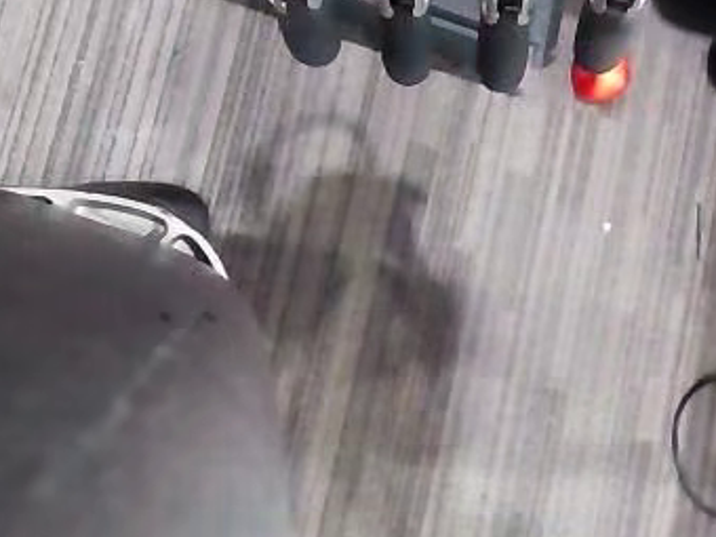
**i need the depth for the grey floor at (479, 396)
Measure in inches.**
25.2 in

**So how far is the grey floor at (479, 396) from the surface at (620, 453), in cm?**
17.4 cm

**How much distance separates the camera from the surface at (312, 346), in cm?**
61.7 cm

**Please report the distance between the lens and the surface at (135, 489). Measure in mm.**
100 mm

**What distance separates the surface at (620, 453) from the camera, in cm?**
66.1 cm

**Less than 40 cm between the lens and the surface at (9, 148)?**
no

